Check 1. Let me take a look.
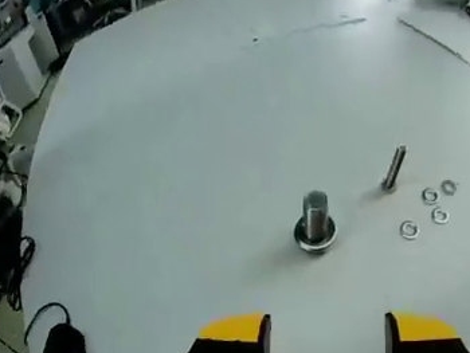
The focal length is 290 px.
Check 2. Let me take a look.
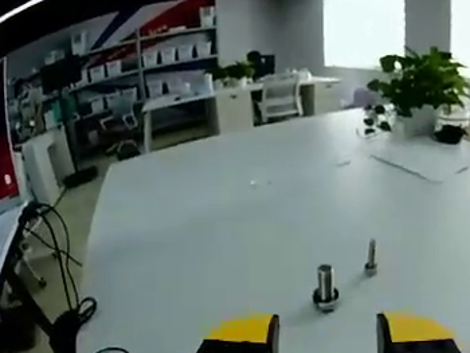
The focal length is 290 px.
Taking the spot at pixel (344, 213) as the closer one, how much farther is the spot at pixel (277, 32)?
205.7 inches
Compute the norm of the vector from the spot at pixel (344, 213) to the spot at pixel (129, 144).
186.6 inches
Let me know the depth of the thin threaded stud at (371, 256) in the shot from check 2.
14.2 inches
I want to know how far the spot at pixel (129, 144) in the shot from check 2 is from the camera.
186.4 inches
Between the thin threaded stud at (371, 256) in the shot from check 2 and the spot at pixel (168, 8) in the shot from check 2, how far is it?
244.9 inches
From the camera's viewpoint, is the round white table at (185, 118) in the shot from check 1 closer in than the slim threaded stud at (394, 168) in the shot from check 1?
no
